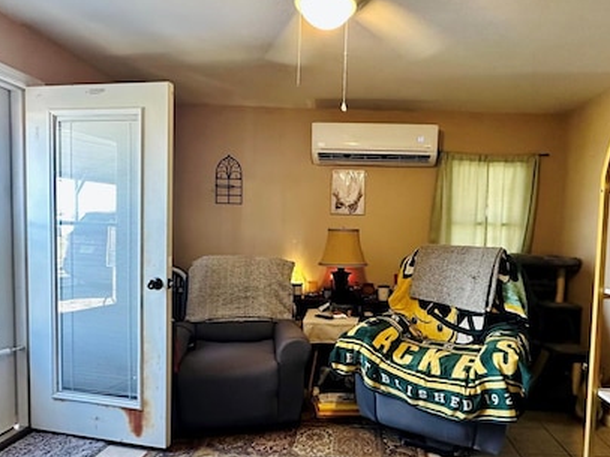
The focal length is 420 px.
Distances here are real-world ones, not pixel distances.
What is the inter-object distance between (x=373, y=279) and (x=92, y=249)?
211 cm

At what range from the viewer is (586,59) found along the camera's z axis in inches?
92.8

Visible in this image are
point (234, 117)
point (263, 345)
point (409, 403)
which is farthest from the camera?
point (234, 117)

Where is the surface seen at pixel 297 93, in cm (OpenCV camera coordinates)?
(-4, -101, 329)

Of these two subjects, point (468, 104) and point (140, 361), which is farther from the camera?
point (468, 104)

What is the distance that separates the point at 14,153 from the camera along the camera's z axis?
255cm

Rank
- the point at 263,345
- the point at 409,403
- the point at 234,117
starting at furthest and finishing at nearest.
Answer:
the point at 234,117, the point at 263,345, the point at 409,403

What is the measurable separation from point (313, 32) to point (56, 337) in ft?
7.23

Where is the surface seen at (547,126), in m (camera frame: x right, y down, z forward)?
(2.03, -0.84, 3.37)

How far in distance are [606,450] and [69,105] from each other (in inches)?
140

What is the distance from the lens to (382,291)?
3294 millimetres

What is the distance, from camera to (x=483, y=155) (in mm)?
3400

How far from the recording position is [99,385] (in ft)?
8.08

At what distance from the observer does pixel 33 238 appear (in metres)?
2.53

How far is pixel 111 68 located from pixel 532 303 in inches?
126

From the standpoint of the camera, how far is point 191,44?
2.56 m

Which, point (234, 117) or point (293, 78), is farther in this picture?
point (234, 117)

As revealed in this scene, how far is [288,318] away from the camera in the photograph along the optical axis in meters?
3.01

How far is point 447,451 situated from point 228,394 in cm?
126

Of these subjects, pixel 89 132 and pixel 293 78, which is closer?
pixel 89 132

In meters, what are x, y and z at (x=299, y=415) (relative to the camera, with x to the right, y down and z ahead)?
(-0.03, 1.13, 2.49)

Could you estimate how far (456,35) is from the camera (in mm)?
2196

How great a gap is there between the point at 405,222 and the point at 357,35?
168 centimetres
